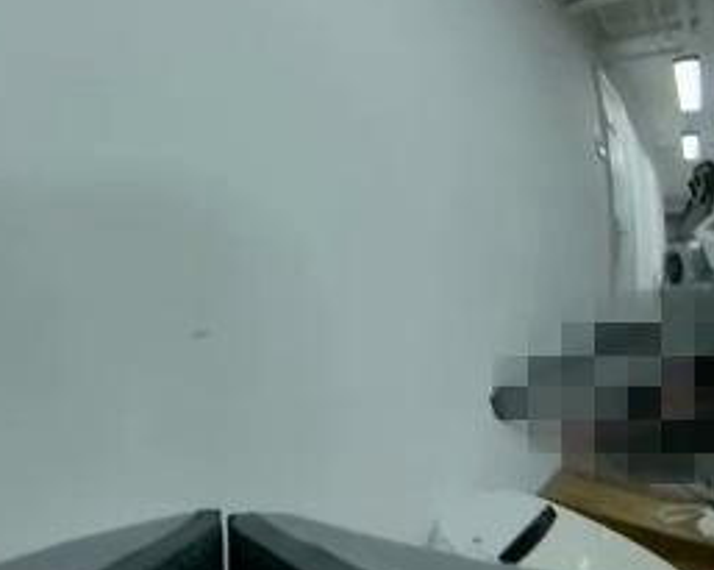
the depth at pixel (554, 296)? Answer in metres. Leave out the unit. Answer: 1.55
Which object, pixel (187, 179) or pixel (9, 68), has more distance to the camera? Answer: pixel (187, 179)
Please tell me the depth of pixel (98, 84) as seen from the camera. Answer in metres. Leave out the unit. Answer: 0.41
Report the depth difference of pixel (470, 532) with respect to pixel (206, 9). Answer in metres. Leave out the unit. Answer: 0.33
